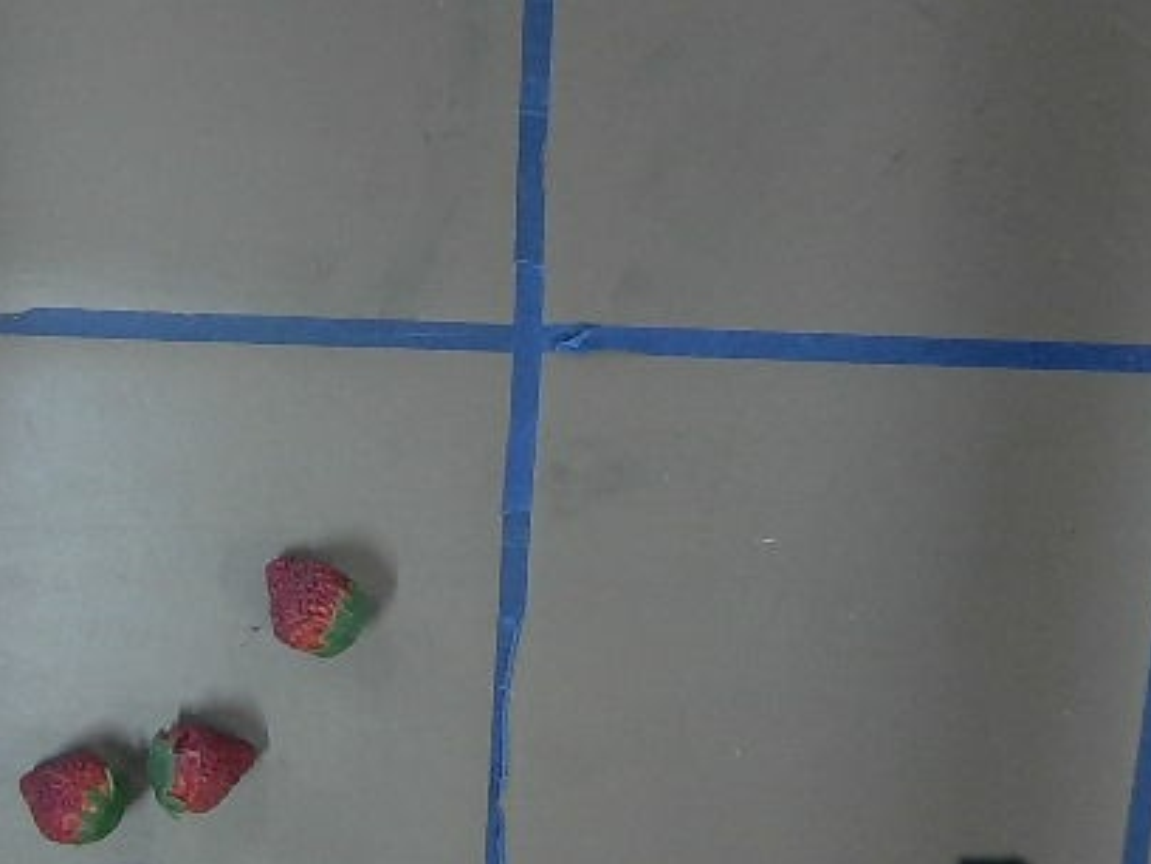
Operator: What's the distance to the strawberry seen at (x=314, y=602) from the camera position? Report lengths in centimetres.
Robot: 44.4 centimetres
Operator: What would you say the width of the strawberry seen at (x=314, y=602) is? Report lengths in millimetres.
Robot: 36 millimetres
